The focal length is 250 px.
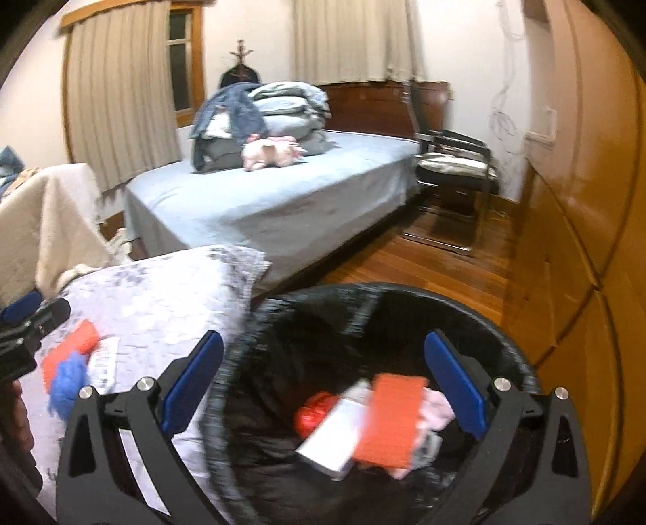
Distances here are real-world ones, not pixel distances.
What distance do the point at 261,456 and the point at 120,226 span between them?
2654mm

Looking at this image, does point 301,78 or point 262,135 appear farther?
point 301,78

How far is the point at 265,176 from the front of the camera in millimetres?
981

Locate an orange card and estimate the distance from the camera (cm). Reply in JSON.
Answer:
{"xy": [390, 420], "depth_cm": 23.7}

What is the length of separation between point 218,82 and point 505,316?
325.5 centimetres

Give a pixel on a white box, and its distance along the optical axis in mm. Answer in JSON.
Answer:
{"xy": [341, 436], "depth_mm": 237}

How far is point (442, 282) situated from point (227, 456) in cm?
114.2

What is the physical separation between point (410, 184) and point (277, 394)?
1.527 m

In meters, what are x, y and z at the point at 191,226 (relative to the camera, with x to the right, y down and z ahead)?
(-0.391, -0.112, 0.642)

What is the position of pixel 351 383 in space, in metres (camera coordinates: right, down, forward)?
(0.037, 0.167, 0.321)

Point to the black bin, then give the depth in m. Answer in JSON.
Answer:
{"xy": [501, 339], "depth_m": 0.223}

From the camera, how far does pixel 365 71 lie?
177.6 cm

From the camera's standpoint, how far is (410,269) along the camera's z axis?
1.178m

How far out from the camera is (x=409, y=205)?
5.777 ft

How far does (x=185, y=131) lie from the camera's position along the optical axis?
2.075m

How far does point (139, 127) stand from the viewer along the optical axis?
5.234ft

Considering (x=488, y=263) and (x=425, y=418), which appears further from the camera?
(x=488, y=263)

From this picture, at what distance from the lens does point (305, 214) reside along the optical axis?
89.2 centimetres

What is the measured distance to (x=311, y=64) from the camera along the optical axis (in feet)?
6.684

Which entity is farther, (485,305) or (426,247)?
(426,247)
